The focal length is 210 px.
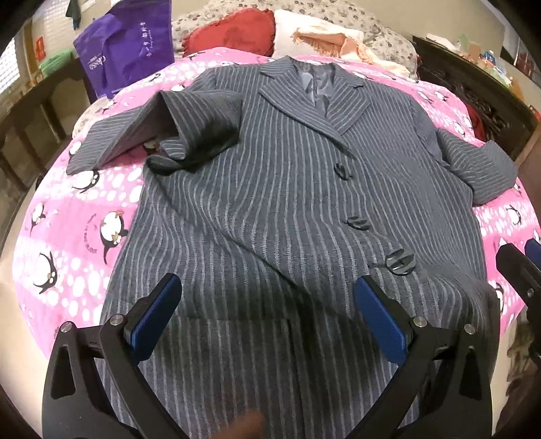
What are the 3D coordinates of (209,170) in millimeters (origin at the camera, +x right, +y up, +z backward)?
(-64, 55, -215)

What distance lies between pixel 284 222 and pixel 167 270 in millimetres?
99

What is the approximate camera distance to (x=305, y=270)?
4.92 inches

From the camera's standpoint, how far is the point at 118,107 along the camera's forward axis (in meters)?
0.294

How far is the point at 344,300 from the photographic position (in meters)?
0.118

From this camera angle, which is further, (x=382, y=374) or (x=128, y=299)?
(x=128, y=299)

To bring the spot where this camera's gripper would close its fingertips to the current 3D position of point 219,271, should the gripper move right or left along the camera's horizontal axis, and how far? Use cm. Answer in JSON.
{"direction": "left", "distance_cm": 3.4}

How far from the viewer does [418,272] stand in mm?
104

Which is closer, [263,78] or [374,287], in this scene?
[374,287]

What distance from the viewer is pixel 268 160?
22.0 cm

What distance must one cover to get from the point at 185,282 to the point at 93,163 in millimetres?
228

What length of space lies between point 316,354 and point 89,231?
24.9 centimetres

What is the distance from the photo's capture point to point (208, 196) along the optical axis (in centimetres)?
16.9

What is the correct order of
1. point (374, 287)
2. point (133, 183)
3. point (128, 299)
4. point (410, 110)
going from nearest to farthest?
point (374, 287)
point (128, 299)
point (133, 183)
point (410, 110)

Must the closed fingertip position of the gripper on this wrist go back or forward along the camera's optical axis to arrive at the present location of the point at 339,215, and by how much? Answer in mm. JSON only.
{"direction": "forward", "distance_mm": 50}

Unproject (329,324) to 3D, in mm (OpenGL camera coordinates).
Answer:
(41, -69, -121)

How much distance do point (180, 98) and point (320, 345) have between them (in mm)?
233

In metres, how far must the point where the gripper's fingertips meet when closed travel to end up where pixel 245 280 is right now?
0.018

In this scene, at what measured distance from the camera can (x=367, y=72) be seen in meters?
0.372

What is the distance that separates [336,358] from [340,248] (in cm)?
7.6

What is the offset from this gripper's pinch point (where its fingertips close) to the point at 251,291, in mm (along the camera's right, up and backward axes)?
(-11, -14, -5)

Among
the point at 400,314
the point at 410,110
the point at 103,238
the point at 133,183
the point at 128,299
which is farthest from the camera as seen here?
the point at 410,110

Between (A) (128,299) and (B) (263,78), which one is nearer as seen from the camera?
(A) (128,299)

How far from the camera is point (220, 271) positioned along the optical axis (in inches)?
5.53

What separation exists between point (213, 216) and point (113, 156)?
0.180m

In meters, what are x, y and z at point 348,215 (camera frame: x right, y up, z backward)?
(0.074, 0.005, -0.183)

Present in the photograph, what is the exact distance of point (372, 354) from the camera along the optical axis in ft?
0.348
